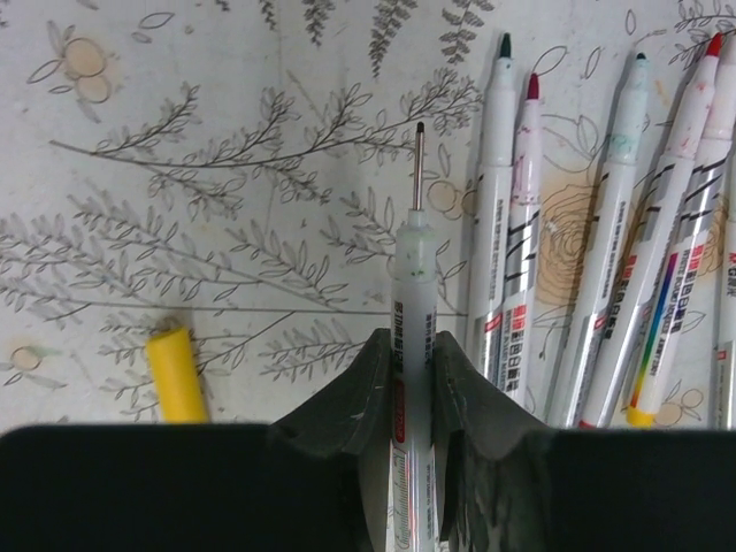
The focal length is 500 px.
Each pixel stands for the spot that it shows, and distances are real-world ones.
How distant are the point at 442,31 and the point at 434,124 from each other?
2.5 centimetres

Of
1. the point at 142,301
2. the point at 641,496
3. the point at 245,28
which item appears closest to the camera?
the point at 641,496

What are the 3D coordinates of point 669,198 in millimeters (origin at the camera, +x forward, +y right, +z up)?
(143, 92, 24)

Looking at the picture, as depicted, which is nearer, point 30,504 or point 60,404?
point 30,504

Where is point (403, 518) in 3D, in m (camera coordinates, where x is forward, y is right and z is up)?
(0.130, 0.009, -0.064)

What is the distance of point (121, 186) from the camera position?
0.151m

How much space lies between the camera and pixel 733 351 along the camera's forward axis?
0.520ft

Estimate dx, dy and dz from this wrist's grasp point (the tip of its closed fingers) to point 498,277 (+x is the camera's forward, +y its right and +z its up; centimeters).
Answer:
(0.1, 2.6, 1.9)

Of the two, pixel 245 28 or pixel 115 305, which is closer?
pixel 245 28

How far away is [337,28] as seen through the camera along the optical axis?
13.9 cm

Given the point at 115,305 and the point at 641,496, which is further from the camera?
the point at 115,305

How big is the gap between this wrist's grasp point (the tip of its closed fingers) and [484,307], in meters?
0.025

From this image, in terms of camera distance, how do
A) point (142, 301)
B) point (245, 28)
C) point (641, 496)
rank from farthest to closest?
point (142, 301) > point (245, 28) > point (641, 496)

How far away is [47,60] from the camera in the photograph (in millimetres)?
142

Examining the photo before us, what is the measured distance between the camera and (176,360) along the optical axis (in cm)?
15.6

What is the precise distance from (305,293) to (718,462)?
137 millimetres

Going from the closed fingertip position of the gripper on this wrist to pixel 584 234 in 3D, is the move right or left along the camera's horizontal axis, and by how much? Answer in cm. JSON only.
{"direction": "right", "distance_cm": 5.7}

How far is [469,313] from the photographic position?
0.158 metres

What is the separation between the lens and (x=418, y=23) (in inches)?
5.45

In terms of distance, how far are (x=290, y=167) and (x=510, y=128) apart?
0.065 m

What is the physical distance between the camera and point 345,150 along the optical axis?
14.8 cm

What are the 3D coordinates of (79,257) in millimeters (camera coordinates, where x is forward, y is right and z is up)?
(157, -86, 6)

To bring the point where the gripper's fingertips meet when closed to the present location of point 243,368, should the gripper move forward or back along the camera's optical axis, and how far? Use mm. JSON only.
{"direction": "forward", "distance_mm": 20}

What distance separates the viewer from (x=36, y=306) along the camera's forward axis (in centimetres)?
16.1

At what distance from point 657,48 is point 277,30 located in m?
0.110

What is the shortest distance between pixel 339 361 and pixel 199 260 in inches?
2.14

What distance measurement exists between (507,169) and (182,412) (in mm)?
124
